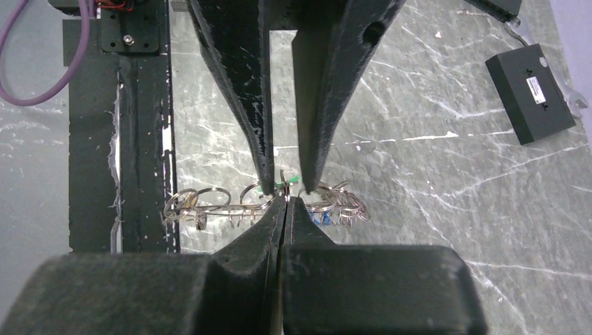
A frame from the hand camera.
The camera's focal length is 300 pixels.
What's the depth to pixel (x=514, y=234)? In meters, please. 0.479 m
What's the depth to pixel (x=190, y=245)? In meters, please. 0.379 m
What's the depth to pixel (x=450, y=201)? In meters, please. 0.465 m
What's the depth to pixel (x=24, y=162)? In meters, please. 0.355 m
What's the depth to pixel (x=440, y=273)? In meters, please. 0.032 m
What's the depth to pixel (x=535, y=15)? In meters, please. 0.572 m
